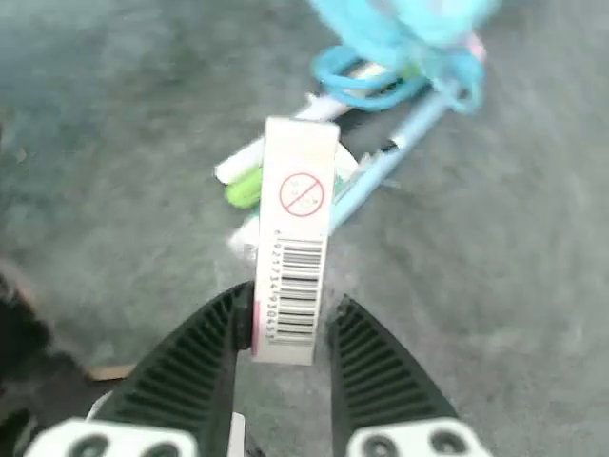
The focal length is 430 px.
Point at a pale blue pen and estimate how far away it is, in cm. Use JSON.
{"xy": [400, 153], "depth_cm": 23.9}
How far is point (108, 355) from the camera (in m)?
0.24
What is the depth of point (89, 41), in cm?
21.6
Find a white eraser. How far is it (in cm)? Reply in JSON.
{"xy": [297, 239], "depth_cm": 10.5}
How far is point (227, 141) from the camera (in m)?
0.23
